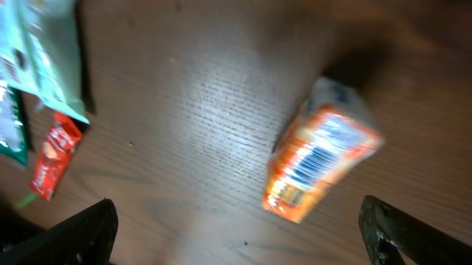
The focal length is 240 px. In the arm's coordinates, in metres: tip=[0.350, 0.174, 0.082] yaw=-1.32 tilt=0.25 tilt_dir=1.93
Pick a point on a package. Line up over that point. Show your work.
Package: at (332, 137)
Going straight down, the gripper lands at: (265, 125)
Error right in the picture ≈ 0.037 m
Error up in the picture ≈ 0.024 m, after correcting for the viewing angle (in raw pixels, the point is below the landing spot)
Picture right, in the arm's axes = (cos(yaw), sin(yaw)) = (cos(-1.32), sin(-1.32)) = (0.248, -0.969)
Picture up, in the arm's axes = (-sin(yaw), cos(yaw)) = (0.969, 0.248)
Move = error right × picture right + error up × picture up = 0.037 × (0.248, -0.969) + 0.024 × (0.969, 0.248) = (0.032, -0.030) m
New position = tip + move = (0.350, 0.174) + (0.032, -0.030) = (0.382, 0.144) m
Distance to move = √(0.032² + (-0.030)²) = 0.044 m
Lined up before moving (within 0.02 m)? 0.044 ≥ 0.02, so no
